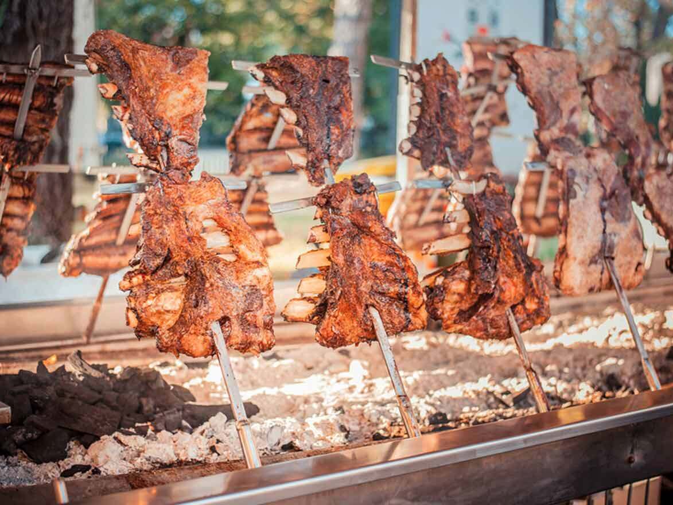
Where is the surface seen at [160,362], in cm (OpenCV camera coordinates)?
(-101, 64, 435)

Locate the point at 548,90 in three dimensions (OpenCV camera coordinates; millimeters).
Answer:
(1185, -904, 4199)

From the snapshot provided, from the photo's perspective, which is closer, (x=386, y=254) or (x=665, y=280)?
(x=386, y=254)

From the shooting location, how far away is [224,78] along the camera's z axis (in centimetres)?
1655

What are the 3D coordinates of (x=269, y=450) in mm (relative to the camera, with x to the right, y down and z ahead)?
(-297, 885, 3358)

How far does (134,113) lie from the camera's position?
10.4 ft

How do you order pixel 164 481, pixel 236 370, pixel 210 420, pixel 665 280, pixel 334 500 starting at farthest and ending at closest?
pixel 665 280, pixel 236 370, pixel 210 420, pixel 164 481, pixel 334 500

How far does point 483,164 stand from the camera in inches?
230

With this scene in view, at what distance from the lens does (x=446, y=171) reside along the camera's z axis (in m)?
4.07

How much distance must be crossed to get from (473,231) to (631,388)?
1.59 m

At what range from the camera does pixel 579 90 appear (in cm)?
437

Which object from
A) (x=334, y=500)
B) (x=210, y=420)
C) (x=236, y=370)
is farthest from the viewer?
(x=236, y=370)

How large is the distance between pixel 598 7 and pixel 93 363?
10.4 m

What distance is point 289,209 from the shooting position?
10.8ft

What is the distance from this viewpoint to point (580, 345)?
505 centimetres

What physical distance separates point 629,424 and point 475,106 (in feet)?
10.8

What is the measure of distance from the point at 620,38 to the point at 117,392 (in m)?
10.9

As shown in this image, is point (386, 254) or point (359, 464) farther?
point (386, 254)

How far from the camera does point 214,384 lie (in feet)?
13.4

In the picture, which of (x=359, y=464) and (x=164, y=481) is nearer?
(x=359, y=464)

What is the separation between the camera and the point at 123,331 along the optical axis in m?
4.74

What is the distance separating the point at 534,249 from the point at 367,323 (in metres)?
3.52

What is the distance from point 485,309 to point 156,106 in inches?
66.9
